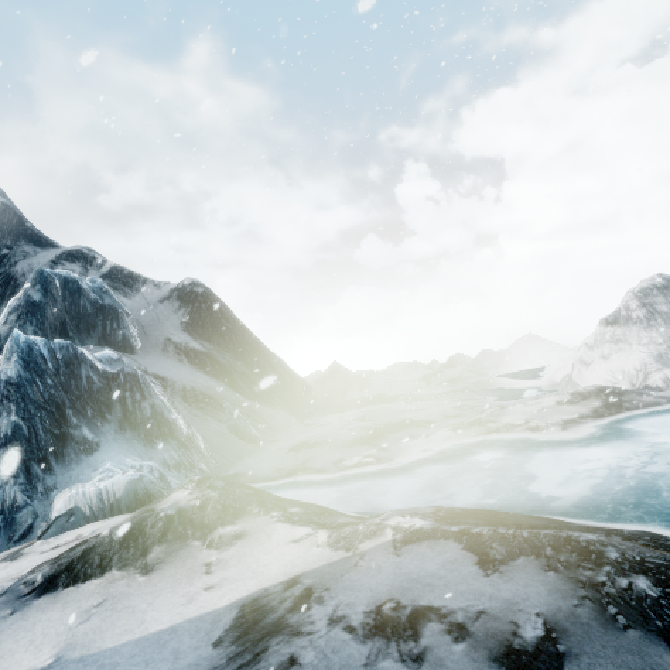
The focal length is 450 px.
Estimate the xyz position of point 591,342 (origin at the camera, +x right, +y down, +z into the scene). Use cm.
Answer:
(1318, 45, 2189)

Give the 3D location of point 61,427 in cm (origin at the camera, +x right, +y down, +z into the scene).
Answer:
(-804, 284, 1429)

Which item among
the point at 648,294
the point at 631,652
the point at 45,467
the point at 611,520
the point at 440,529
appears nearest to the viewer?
the point at 631,652

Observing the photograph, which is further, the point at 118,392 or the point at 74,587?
the point at 118,392

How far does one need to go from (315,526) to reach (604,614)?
4.46 m

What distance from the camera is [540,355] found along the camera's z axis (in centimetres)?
4782

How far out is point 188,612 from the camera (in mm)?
5571

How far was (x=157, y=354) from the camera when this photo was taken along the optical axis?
24.5 metres

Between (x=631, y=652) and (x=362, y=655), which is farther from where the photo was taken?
(x=362, y=655)

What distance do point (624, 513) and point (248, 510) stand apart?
6.52m

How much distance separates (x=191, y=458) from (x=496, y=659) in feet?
42.8

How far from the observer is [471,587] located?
4.17m

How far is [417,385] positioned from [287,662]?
39887mm

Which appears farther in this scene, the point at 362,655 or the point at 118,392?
the point at 118,392

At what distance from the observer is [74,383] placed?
16.0 m

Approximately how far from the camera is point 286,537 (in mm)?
6841

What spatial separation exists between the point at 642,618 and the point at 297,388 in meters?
27.3

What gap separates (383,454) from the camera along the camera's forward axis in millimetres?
14449

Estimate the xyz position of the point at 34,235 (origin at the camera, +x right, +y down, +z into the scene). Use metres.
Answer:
(-20.90, -6.83, 34.83)

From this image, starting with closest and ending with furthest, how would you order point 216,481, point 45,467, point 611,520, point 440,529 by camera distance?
point 440,529
point 611,520
point 216,481
point 45,467

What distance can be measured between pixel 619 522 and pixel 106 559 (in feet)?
27.0

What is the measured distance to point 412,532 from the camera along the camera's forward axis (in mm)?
5499

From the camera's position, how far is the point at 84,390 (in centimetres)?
1596
